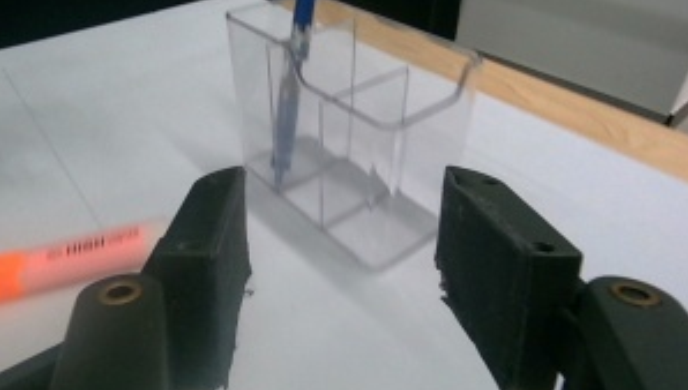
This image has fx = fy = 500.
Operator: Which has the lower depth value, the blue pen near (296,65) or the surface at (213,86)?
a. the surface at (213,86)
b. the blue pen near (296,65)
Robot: b.
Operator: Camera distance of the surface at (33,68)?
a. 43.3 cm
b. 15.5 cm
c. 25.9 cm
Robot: a.
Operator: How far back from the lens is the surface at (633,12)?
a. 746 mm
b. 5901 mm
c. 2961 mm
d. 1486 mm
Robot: d.
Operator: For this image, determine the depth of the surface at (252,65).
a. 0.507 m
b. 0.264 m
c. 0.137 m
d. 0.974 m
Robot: b.
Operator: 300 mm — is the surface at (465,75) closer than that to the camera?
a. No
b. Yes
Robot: b.
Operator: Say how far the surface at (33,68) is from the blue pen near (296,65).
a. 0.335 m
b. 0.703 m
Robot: a.
